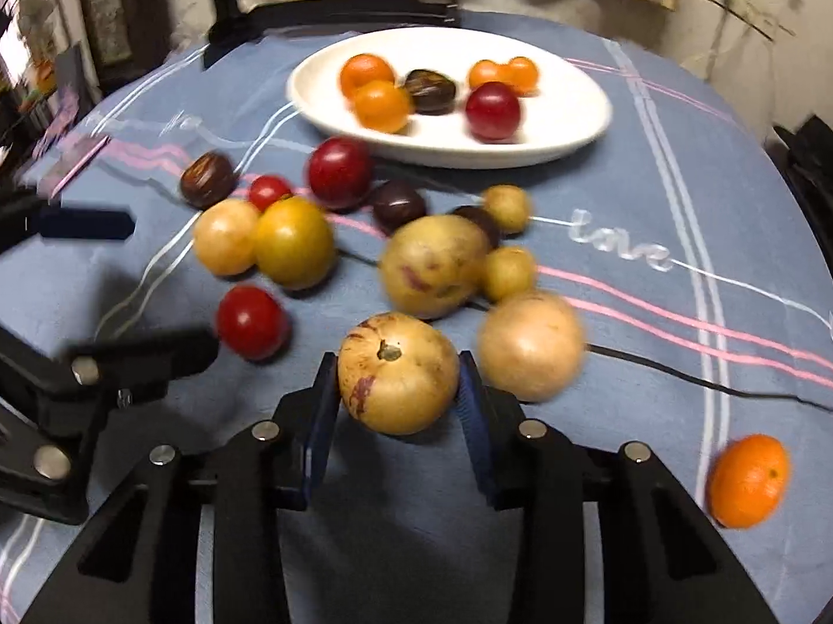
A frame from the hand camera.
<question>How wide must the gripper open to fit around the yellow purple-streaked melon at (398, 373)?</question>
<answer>3.7 centimeters.</answer>
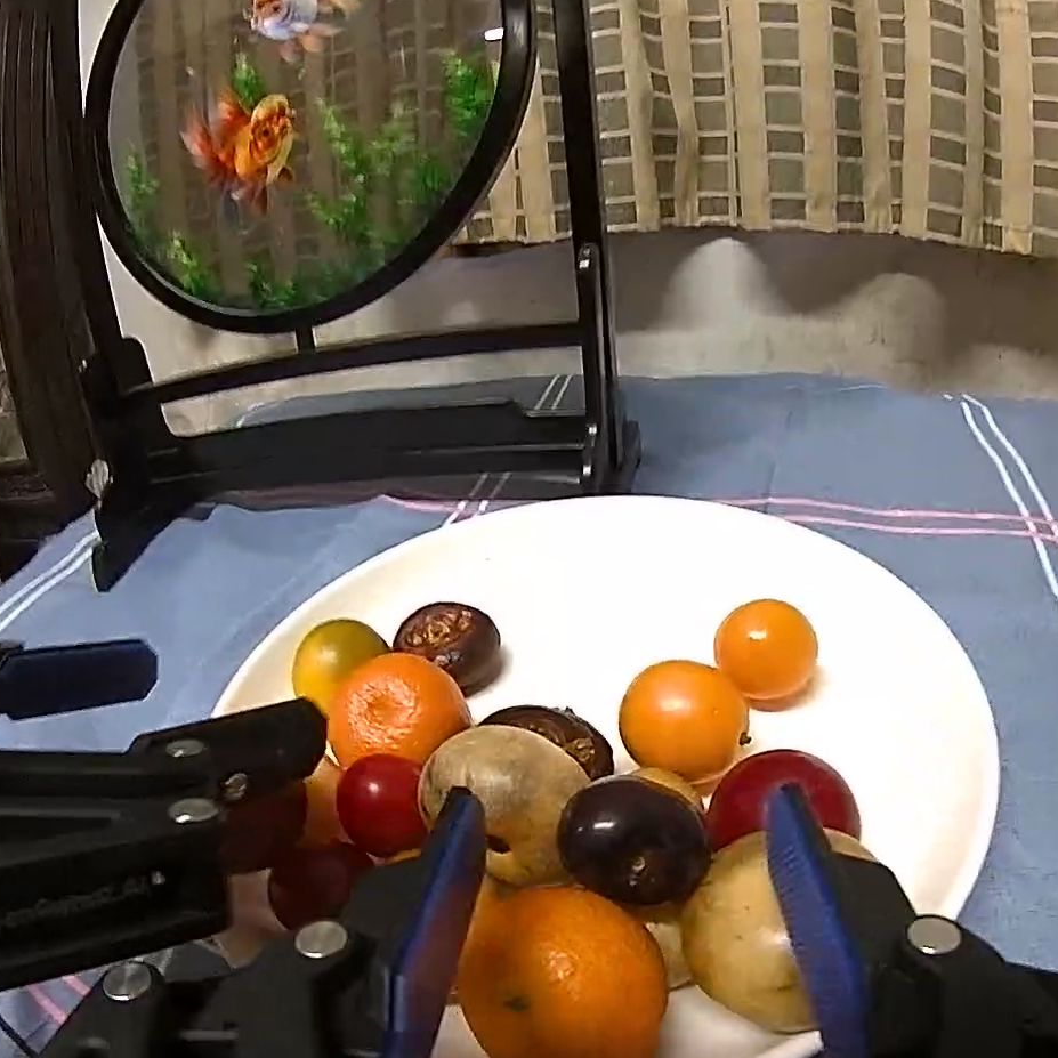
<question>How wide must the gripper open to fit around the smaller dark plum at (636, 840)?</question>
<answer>3.2 centimeters.</answer>
